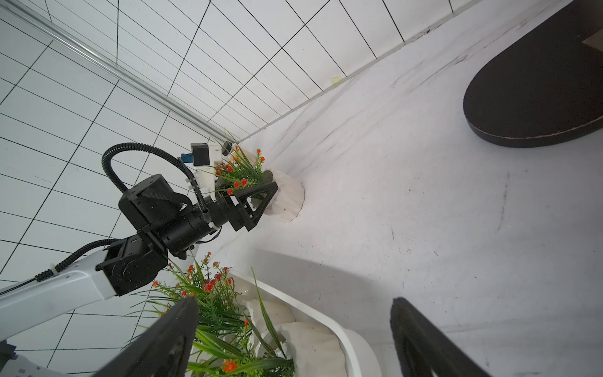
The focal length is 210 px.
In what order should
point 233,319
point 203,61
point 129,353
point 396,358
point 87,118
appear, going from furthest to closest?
point 87,118 > point 203,61 > point 233,319 > point 396,358 > point 129,353

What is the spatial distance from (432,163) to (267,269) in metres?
0.35

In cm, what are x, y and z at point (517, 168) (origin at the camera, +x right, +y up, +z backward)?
(22.6, 1.8, -21.2)

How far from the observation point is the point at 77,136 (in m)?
0.65

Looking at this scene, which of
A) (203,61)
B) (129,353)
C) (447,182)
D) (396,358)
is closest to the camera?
(129,353)

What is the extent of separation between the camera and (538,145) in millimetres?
202

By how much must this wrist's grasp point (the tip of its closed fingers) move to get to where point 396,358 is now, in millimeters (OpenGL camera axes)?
(110, -120, -130)

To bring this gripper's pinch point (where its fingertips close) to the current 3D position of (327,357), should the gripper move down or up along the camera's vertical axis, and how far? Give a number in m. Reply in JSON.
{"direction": "down", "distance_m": 0.130}

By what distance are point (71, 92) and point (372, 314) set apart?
3.197 ft

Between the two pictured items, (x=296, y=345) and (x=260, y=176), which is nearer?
(x=296, y=345)

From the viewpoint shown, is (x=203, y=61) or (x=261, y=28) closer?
(x=261, y=28)

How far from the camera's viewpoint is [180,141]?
2.758ft

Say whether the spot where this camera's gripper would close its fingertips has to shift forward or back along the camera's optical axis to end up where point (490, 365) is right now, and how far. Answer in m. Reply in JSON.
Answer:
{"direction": "forward", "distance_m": 0.081}

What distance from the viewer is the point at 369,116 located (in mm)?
396

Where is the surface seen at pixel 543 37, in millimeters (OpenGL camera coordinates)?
(263, 148, -221)

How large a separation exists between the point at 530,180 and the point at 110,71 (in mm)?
1050

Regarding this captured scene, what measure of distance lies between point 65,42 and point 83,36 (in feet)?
0.21

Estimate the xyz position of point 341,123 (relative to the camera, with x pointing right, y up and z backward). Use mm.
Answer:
(103, 128, -450)

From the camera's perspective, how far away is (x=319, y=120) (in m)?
0.51

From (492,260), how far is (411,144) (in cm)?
16.6

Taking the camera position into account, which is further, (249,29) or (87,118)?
(87,118)

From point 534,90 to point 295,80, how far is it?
460mm

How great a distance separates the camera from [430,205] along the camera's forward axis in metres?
0.26

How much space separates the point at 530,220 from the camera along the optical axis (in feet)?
0.63

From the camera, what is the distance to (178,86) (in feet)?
2.39

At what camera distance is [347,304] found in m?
0.29

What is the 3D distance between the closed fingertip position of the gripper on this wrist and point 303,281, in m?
0.28
